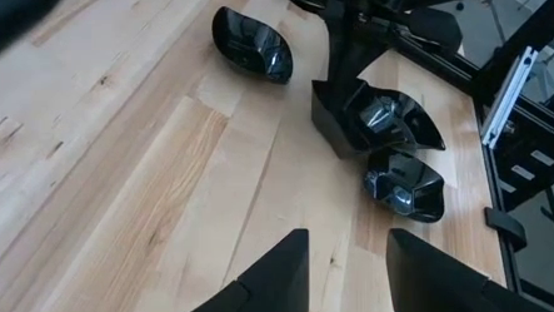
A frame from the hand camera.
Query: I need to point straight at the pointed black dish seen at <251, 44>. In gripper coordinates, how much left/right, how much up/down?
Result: Left 7.4 cm and up 4.4 cm.
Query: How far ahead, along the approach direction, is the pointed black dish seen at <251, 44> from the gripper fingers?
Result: 33.1 cm.
